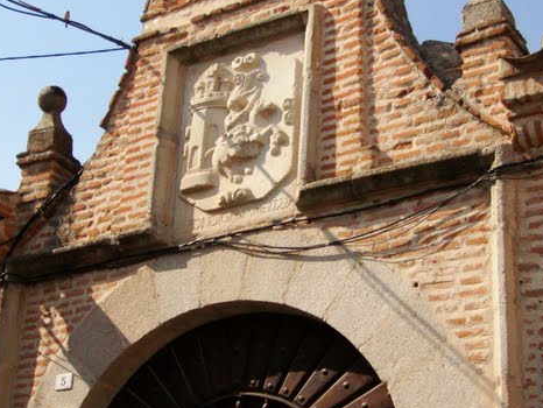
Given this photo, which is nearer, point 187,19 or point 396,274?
point 396,274

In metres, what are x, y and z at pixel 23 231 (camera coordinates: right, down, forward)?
(-1.79, 0.20, 7.82)

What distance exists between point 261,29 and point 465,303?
2536 millimetres

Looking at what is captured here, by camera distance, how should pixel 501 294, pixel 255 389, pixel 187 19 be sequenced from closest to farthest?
pixel 501 294 → pixel 255 389 → pixel 187 19

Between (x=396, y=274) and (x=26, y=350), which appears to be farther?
(x=26, y=350)

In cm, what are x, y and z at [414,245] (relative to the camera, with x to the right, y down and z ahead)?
(78, 23, 589)

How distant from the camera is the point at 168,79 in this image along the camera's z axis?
24.6 feet

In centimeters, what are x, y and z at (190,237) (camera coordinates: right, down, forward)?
(-52, 22, 697)

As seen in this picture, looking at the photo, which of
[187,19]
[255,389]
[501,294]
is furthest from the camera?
[187,19]

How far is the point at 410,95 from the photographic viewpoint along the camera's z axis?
637 cm

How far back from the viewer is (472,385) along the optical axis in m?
5.37

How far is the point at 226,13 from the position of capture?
294 inches

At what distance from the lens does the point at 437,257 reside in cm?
577

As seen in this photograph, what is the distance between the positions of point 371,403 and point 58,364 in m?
2.35

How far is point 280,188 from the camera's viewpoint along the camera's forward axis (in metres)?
6.63

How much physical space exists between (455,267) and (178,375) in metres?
2.13

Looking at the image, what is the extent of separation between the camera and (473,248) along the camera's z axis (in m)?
5.66

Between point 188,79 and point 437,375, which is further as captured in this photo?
point 188,79

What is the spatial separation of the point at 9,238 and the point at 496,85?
379cm

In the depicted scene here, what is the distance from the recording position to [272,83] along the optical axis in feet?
23.1

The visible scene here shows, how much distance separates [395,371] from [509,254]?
34.2 inches

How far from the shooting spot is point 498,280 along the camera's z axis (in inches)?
211

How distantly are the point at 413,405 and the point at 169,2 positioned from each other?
373 cm
